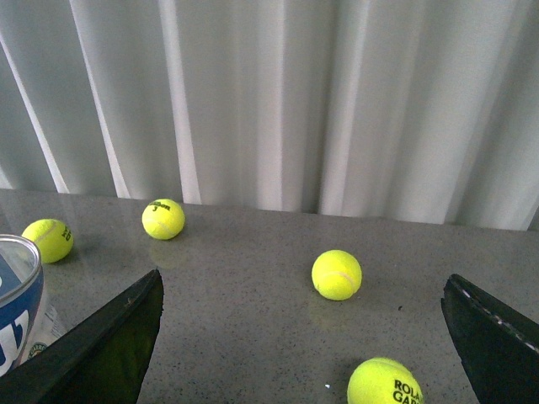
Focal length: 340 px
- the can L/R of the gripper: left
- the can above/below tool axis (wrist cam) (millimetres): 83 down
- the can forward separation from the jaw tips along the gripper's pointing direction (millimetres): 76
